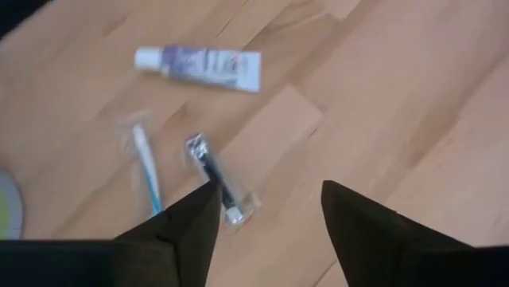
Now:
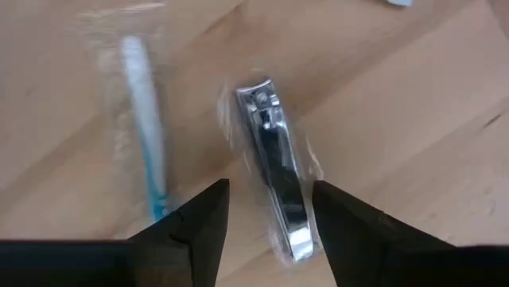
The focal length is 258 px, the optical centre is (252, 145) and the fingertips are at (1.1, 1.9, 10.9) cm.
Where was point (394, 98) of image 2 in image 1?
[262, 134]
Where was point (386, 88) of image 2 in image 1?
[257, 130]
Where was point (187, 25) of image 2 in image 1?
[161, 116]
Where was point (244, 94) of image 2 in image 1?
[190, 143]
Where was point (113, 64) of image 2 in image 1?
[128, 139]
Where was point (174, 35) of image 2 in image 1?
[156, 122]
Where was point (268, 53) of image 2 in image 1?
[199, 123]
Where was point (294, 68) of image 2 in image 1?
[212, 128]
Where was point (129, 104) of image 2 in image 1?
[137, 157]
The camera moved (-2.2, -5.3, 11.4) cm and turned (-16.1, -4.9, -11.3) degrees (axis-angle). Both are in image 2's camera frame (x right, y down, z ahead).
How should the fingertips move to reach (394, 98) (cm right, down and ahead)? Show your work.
In image 1: (262, 134)
Lens distortion: small
With the camera's turn undone = (262, 134) rotated by (16.1, 4.9, 11.3) degrees = (295, 63)
Disparity in x = 295 - 394 = -99 px
Pixels from centre = 295 - 252 = 43 px
Depth = (focal length × move right - pixels from centre × move ahead) / disparity = (258 × (-2.2) - 43 × 11.4) / (-99) = (-567.6 - 490.2) / (-99) = -1057.8 / (-99) = 10.7 cm
Right of the camera = (x - centre x) × depth / focal length = (394 - 252) × 10.7 / 258 = 5.9 cm
Down from the camera = (y - centre y) × depth / focal length = (98 - 145) × 10.7 / 258 = -1.9 cm
From the fingertips = (right, down, depth) - fingertips = (5.9, -1.9, 10.7) - (1.1, 1.9, 10.9) = (4.8, -3.8, -0.2) cm
Would closing now pinch that exact spot? no
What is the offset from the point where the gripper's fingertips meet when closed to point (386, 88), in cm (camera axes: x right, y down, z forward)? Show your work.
In image 1: (257, 130)
Lens distortion: small
With the camera's turn undone = (257, 130) rotated by (16.1, 4.9, 11.3) degrees = (291, 58)
Disparity in x = 291 - 386 = -95 px
Pixels from centre = 291 - 252 = 39 px
Depth = (focal length × move right - pixels from centre × move ahead) / disparity = (258 × (-2.2) - 39 × 11.4) / (-95) = (-567.6 - 444.6) / (-95) = -1012.2 / (-95) = 10.7 cm
Right of the camera = (x - centre x) × depth / focal length = (386 - 252) × 10.7 / 258 = 5.6 cm
Down from the camera = (y - centre y) × depth / focal length = (88 - 145) × 10.7 / 258 = -2.4 cm
From the fingertips = (right, down, depth) - fingertips = (5.6, -2.4, 10.7) - (1.1, 1.9, 10.9) = (4.5, -4.3, -0.2) cm
Would closing now pinch that exact spot? no
